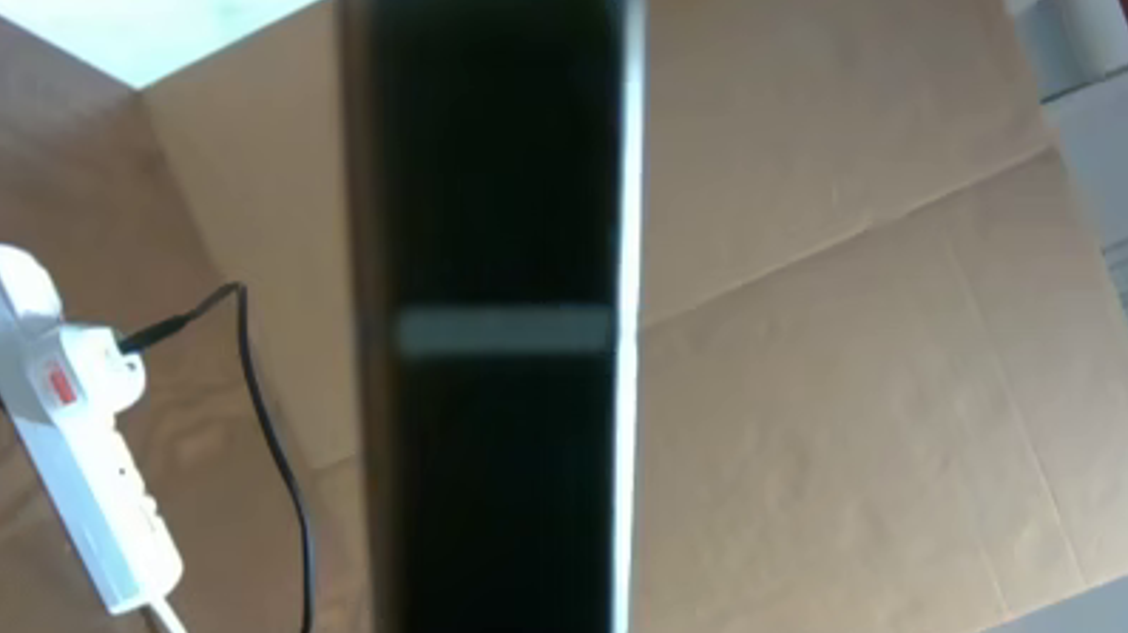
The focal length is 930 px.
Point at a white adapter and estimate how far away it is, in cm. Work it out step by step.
Pixel: (69, 381)
Edge pixels: (2, 245), (173, 582)
Apparent size = sqrt((173 - 2)**2 + (582 - 245)**2) = 378 px
Real size ~ 20.3 cm
Distance from the camera = focal length * real size / apparent size = 930 * 20.3 / 378 = 49.9 cm
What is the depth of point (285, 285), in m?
0.903
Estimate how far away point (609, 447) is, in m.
0.049
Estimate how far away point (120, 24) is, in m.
0.760
